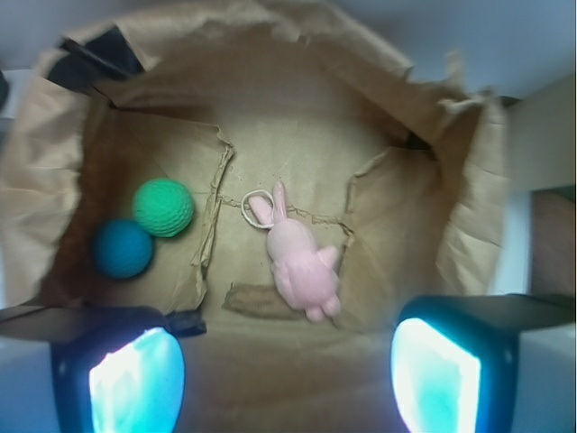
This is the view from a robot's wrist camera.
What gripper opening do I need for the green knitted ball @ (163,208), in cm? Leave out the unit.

4.0

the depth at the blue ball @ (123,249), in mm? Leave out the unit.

192

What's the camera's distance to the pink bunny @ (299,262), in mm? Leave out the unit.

203

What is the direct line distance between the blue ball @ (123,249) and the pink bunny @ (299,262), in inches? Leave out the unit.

4.6

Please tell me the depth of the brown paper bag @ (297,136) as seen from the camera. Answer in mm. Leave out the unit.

238

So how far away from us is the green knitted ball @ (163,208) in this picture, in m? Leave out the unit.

0.191

